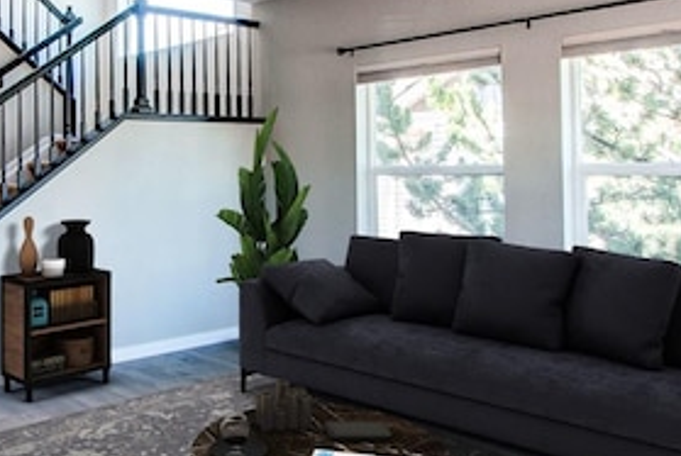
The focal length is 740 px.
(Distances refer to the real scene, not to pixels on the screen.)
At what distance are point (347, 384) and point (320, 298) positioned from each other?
52cm

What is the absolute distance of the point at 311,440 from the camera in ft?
9.07

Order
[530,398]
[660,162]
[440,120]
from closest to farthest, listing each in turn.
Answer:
[530,398] < [660,162] < [440,120]

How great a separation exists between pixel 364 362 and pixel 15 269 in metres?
2.38

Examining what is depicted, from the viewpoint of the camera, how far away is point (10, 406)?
409 centimetres

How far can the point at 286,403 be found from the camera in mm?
2852

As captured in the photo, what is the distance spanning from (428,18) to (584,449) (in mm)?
2993

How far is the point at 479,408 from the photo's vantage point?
143 inches

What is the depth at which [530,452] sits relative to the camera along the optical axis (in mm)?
3800

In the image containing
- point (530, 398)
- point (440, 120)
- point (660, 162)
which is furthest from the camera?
point (440, 120)

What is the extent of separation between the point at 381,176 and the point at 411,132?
394 millimetres

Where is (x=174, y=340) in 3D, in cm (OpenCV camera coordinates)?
(-130, 87, 560)

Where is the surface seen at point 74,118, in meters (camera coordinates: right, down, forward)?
(-2.09, -0.86, 5.50)

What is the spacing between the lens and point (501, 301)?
3963 mm

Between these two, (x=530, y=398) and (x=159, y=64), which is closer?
(x=530, y=398)

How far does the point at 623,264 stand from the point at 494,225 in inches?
53.4

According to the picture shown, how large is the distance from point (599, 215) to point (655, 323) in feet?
3.92

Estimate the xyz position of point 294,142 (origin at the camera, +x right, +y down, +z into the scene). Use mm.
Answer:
(-413, -702, 6082)

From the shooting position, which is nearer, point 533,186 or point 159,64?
point 533,186

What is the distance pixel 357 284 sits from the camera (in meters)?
4.65

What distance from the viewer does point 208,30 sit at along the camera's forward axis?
6463 mm

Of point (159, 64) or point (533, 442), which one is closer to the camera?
point (533, 442)

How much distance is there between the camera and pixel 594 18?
4492 millimetres
